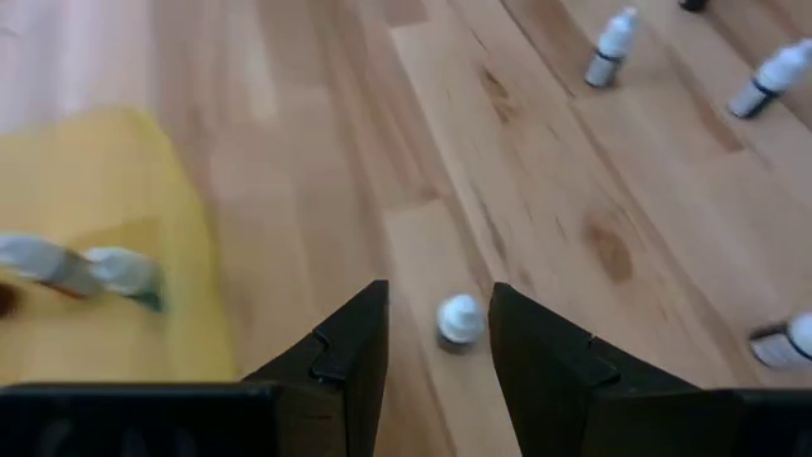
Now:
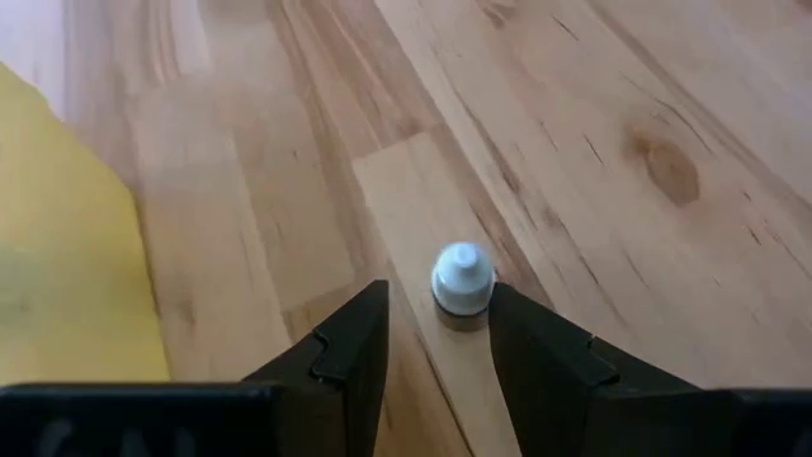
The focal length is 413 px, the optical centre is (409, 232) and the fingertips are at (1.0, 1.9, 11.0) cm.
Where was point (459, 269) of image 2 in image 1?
[460, 313]
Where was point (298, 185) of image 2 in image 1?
[340, 228]
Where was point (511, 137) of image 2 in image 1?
[504, 213]
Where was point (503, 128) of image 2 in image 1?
[498, 205]
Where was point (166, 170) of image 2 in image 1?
[236, 198]
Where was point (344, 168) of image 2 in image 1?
[376, 218]
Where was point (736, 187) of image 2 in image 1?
[656, 274]
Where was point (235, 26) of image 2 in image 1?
[298, 86]
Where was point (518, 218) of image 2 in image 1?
[502, 277]
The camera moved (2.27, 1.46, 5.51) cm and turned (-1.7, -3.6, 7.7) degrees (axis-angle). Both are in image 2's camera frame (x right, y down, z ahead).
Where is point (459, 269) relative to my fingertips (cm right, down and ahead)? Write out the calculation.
Match in image 1: (460, 313)
Lens distortion: small
With the camera's turn undone = (460, 313) rotated by (1.7, 3.6, -7.7) degrees = (496, 292)
Parallax in x = 496 - 459 = 37 px
Pixels from centre = 496 - 409 = 87 px
Depth = (focal length × move right - pixels from centre × move ahead) / parallax = (413 × 2.27 - 87 × 5.51) / 37 = (937.51 - 479.37) / 37 = 458.14 / 37 = 12.4 cm
Right of the camera = (x - centre x) × depth / focal length = (459 - 409) × 12.4 / 413 = 1.5 cm
Down from the camera = (y - centre y) × depth / focal length = (269 - 232) × 12.4 / 413 = 1.1 cm
Offset = (right, down, depth) - fingertips = (1.5, 1.1, 12.4) - (1.0, 1.9, 11.0) = (0.5, -0.8, 1.4) cm
If I closed now, would that point be between the fingertips? no
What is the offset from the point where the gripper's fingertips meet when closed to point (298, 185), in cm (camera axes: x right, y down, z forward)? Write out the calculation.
Match in image 1: (340, 228)
Lens distortion: small
With the camera's turn undone = (340, 228) rotated by (1.7, 3.6, -7.7) degrees = (366, 223)
Parallax in x = 366 - 298 = 68 px
Pixels from centre = 366 - 409 = -43 px
Depth = (focal length × move right - pixels from centre × move ahead) / parallax = (413 × 2.27 - (-43) × 5.51) / 68 = (937.51 - (-236.93)) / 68 = 1174.44 / 68 = 17.3 cm
Right of the camera = (x - centre x) × depth / focal length = (298 - 409) × 17.3 / 413 = -4.6 cm
Down from the camera = (y - centre y) × depth / focal length = (185 - 232) × 17.3 / 413 = -2.0 cm
Offset = (right, down, depth) - fingertips = (-4.6, -2.0, 17.3) - (1.0, 1.9, 11.0) = (-5.6, -3.9, 6.3) cm
If I closed now, would that point be between the fingertips? no
